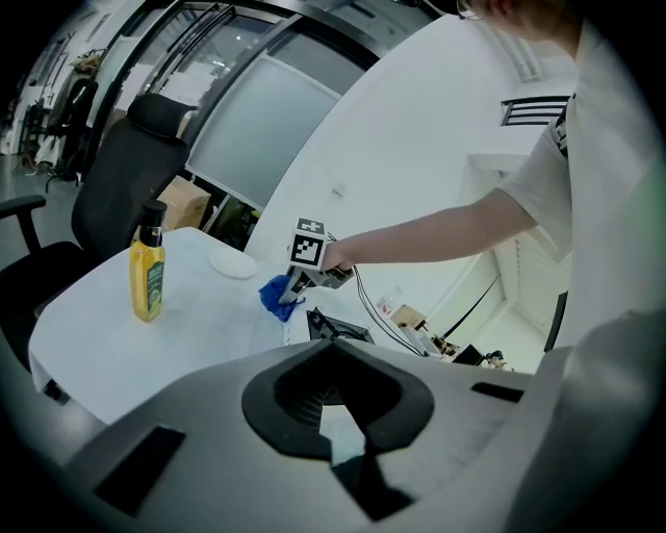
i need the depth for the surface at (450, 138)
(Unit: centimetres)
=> 99.3 centimetres, roughly.
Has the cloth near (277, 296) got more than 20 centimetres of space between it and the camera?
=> Yes
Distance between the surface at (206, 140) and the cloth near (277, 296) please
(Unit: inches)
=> Around 63.8 inches, point to point.
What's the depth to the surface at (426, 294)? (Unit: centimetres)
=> Estimated at 172.3 centimetres.
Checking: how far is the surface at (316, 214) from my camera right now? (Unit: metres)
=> I'd estimate 1.100 metres.
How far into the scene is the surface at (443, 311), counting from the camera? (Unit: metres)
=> Approximately 2.295 metres.
